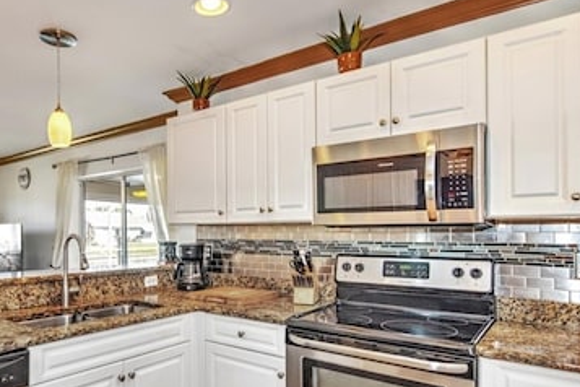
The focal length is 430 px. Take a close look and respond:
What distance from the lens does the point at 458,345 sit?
5.58 feet

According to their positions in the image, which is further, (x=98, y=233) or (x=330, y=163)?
(x=98, y=233)

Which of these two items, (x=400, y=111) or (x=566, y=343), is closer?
(x=566, y=343)

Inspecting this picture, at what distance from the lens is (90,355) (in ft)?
5.81

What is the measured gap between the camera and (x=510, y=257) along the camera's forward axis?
2.21 m

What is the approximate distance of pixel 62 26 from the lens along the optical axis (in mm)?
2261

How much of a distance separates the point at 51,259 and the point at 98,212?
1072mm

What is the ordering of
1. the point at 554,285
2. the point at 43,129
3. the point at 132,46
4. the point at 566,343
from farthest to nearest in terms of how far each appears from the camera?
the point at 43,129 > the point at 132,46 > the point at 554,285 > the point at 566,343

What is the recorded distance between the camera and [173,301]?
96.5 inches

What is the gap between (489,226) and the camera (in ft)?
7.40

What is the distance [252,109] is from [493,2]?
1.29m

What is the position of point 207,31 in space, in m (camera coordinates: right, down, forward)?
(-0.48, -0.90, 2.46)

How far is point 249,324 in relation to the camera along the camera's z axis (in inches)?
86.3

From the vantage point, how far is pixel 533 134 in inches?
76.5

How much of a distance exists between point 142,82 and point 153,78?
12 cm

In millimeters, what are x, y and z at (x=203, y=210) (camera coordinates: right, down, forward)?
(-585, 116, 2822)

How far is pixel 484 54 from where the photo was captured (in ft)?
6.70

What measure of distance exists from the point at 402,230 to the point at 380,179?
1.37 ft

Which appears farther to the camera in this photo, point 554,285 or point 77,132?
point 77,132

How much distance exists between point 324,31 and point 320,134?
60 centimetres

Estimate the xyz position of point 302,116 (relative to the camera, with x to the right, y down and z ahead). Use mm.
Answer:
(50, -420, 2478)

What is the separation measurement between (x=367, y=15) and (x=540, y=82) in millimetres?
894

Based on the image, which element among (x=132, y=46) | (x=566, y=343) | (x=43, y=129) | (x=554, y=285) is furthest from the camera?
(x=43, y=129)
